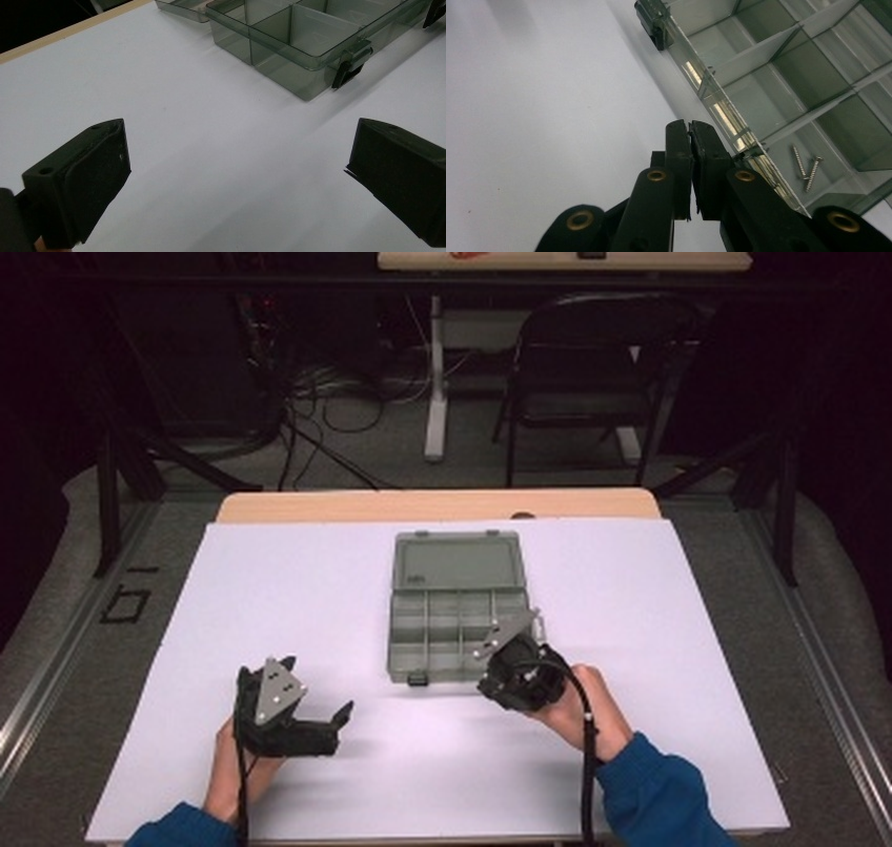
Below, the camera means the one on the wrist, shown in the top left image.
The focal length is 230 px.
Question: Distance of the dark latch at (x=349, y=65) from the lens?
Answer: That's 15.7 centimetres.

Question: Distance of the box at (x=293, y=58) from the lens?
Answer: That's 15.4 centimetres.

Question: Distance of point (x=160, y=178) from the lens?
Answer: That's 15.3 centimetres.

Question: Distance of point (x=268, y=110) from the lens?
Answer: That's 17.7 centimetres.

Question: Distance of point (x=218, y=55) from the lens?
Answer: That's 23.2 centimetres.

Question: Distance of point (x=238, y=115) from the lens?
Answer: That's 17.8 centimetres.

